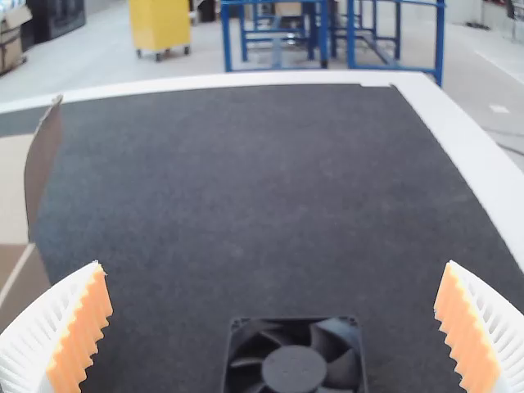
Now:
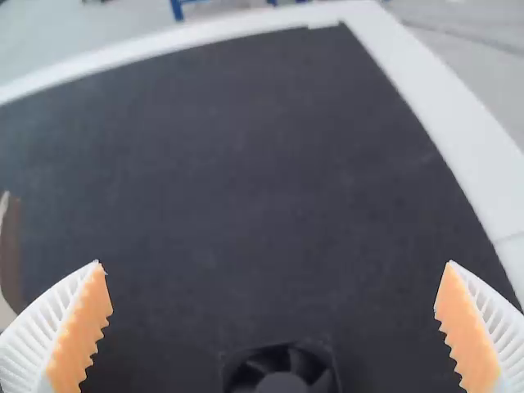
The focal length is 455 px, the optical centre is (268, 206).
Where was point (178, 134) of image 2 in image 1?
[223, 149]
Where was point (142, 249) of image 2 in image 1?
[168, 231]
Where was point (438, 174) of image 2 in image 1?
[473, 209]
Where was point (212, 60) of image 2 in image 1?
[265, 98]
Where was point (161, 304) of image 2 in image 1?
[178, 280]
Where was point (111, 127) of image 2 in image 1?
[157, 135]
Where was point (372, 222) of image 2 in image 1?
[406, 238]
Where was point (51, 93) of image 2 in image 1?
[100, 103]
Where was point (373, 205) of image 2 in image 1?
[409, 225]
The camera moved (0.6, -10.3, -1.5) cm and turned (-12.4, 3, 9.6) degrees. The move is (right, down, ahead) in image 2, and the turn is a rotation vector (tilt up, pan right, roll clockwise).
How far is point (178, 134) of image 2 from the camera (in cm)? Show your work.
Same point in image 1: (223, 149)
Lens distortion: small
Without the rotation = (223, 149) rotated by (12.4, -3, -9.6) degrees = (178, 55)
Parallax in y = 55 − 134 = -79 px
Pixels from centre = 55 − 206 = -151 px
Depth = (focal length × move down − pixels from centre × move ahead) ÷ parallax = (455 × (-10.3) − (-151) × (-1.5)) ÷ (-79) = (-4686.5 − 226.5) ÷ (-79) = -4913 ÷ (-79) = 62.2 cm
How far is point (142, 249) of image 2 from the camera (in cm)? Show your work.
Same point in image 1: (168, 231)
Lens distortion: too large to triangulate
Depth ≈ 48.6 cm
